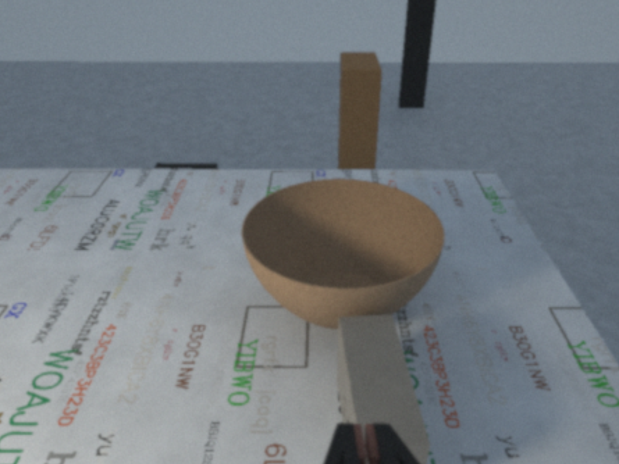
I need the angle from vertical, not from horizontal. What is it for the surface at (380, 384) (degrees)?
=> 90°
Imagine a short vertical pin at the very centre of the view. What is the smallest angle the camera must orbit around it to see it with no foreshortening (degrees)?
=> 33°
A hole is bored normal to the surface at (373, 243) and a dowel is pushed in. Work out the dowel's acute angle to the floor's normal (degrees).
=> 54°
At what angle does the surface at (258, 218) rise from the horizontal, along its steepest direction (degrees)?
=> 80°
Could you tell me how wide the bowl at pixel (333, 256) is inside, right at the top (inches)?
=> 6 inches
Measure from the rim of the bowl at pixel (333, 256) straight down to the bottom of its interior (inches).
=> 3 inches
